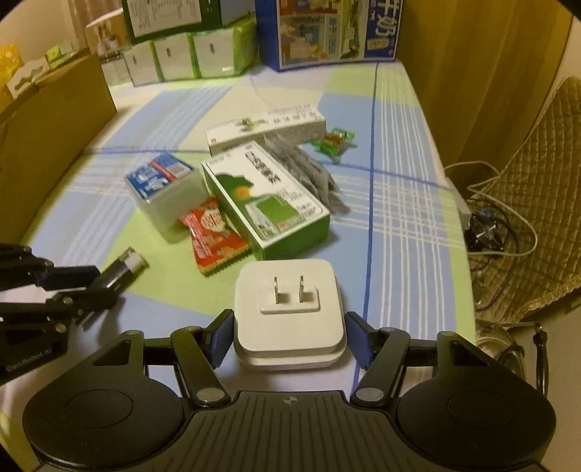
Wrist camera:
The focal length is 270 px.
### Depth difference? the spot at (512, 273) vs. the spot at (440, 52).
7.3 cm

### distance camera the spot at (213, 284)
19.6 cm

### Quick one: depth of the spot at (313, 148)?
28.0 cm

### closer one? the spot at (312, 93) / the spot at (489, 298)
the spot at (312, 93)

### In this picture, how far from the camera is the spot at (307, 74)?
39.7 cm

